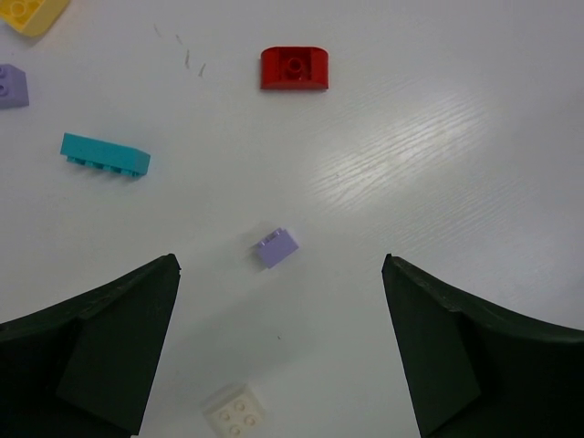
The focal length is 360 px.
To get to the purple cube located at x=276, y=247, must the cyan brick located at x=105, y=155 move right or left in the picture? right
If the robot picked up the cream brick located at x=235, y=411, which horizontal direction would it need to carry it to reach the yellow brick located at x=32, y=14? left
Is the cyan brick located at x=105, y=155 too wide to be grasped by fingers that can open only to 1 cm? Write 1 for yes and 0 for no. 1
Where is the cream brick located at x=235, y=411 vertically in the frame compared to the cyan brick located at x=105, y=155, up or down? down
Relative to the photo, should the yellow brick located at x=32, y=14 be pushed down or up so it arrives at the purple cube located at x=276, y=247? down
